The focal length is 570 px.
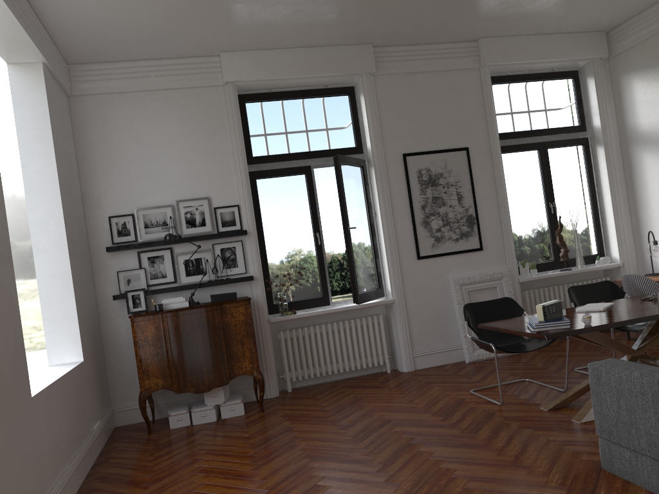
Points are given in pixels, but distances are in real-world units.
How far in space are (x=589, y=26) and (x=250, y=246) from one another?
5.15 metres

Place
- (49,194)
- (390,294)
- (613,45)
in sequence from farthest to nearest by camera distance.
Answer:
(613,45) > (390,294) > (49,194)

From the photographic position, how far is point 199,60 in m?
6.50

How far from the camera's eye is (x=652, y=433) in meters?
3.02

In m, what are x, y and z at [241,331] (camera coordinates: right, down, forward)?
(-0.92, 0.75, 5.93)

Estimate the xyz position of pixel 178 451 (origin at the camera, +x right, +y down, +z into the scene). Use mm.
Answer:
(-1328, 1688, 5021)

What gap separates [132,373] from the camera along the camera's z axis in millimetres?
6286

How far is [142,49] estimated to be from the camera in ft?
20.0

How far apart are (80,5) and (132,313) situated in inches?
119

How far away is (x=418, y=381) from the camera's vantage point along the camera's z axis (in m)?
6.37

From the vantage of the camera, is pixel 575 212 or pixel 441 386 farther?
pixel 575 212

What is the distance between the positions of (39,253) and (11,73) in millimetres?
1663

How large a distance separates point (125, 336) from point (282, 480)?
306cm

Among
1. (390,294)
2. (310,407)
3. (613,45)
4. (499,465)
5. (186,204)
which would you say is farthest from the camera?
(613,45)

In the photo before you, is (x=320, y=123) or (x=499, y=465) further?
(x=320, y=123)

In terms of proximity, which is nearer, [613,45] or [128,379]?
[128,379]

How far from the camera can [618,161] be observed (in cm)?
772

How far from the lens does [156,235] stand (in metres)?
6.36

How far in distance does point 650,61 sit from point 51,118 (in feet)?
22.6

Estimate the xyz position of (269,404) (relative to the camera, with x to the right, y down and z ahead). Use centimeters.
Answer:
(-65, 160, 625)

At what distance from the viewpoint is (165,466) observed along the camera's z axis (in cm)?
467

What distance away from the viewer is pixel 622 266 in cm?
769

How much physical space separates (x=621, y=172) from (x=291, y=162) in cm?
448
